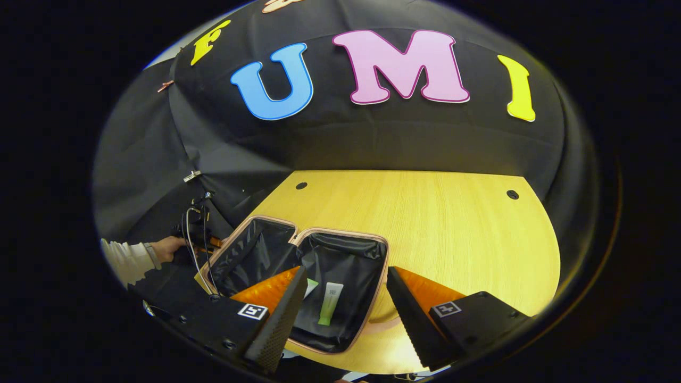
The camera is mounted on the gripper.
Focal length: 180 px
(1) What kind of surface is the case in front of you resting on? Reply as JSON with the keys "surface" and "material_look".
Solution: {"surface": "table", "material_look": "light wood"}
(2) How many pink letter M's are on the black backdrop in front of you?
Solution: One
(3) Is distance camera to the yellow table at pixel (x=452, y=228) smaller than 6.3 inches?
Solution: No.
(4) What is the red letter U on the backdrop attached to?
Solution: The U is blue, not red; it's on the black backdrop
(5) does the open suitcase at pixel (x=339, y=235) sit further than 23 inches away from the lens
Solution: No.
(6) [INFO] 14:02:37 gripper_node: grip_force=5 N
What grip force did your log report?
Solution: The log reported a grip force of 5 N.
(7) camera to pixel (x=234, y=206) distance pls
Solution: 31 inches.
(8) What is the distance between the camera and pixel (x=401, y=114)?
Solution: 18 inches.
